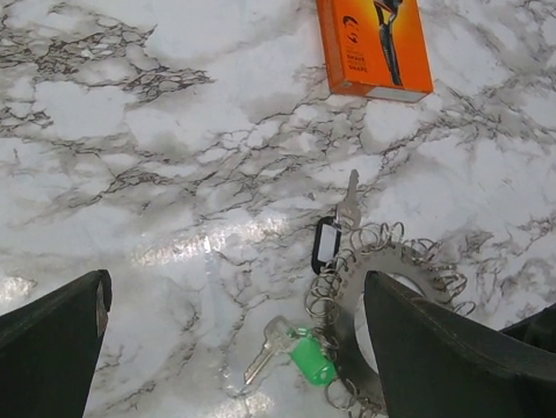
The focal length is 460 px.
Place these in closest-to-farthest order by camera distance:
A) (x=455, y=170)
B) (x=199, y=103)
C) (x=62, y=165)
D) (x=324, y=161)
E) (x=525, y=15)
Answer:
(x=62, y=165) → (x=199, y=103) → (x=324, y=161) → (x=455, y=170) → (x=525, y=15)

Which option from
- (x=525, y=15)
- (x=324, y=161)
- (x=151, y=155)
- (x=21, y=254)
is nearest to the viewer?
(x=21, y=254)

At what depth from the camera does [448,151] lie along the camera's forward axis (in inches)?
17.90

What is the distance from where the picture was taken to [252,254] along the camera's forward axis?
0.332 metres

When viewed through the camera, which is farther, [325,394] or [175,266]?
[325,394]

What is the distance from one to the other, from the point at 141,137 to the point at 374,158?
0.204 metres

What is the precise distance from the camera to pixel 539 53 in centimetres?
56.9

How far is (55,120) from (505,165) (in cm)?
43.4

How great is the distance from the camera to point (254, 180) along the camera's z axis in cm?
34.7

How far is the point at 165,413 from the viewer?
27.9 cm

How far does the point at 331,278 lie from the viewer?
356 mm

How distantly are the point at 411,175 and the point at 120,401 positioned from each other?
0.306 m

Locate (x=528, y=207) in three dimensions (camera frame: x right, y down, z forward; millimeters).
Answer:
(266, -2, 493)

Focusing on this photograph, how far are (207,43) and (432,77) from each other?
23.8cm

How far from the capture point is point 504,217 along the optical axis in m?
0.471

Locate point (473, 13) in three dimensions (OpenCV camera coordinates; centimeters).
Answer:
(21.9, -21.9, 52.6)

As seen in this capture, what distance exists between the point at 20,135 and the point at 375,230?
0.276 m

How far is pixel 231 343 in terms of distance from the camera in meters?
0.309

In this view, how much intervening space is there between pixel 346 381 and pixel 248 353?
0.081m

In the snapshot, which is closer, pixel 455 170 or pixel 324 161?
pixel 324 161

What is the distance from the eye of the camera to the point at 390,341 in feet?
0.405

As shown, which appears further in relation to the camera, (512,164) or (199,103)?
(512,164)

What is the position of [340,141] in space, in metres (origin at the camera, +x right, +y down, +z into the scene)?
(0.053, -0.058, 0.395)
